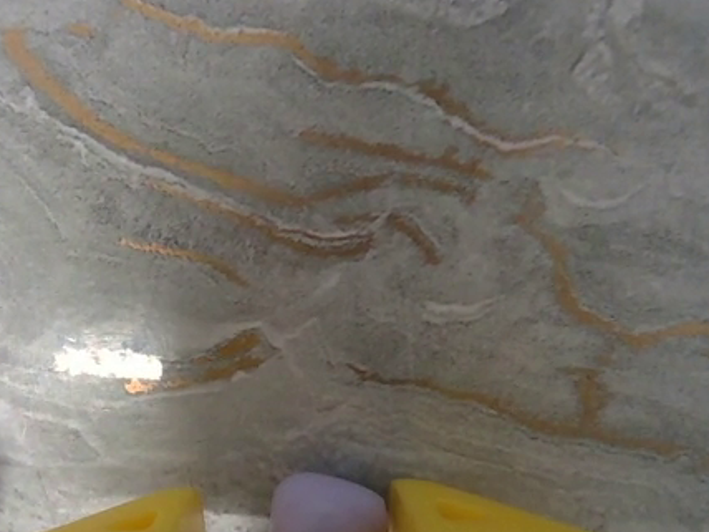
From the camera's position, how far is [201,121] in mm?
79

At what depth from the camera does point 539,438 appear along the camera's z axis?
8.9 cm

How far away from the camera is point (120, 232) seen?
8.4cm

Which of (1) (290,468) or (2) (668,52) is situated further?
(1) (290,468)

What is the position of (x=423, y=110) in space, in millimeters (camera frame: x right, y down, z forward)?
(8, -18, 76)

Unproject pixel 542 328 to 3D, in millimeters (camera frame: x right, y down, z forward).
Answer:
(23, 8, 84)

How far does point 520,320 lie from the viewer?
3.29 inches

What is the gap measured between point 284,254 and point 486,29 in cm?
3.6

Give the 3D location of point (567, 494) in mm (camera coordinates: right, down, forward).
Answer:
(29, 31, 91)

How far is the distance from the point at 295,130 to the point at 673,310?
0.050 metres

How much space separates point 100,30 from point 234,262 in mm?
33

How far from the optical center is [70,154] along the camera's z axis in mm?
81

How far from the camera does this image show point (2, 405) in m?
0.095

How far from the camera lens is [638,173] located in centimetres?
7.7

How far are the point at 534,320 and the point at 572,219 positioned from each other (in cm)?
1.3

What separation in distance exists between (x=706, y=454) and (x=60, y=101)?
0.310 feet

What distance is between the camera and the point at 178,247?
8.4 centimetres

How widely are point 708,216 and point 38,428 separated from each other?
0.096 meters

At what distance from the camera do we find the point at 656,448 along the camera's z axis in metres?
0.088
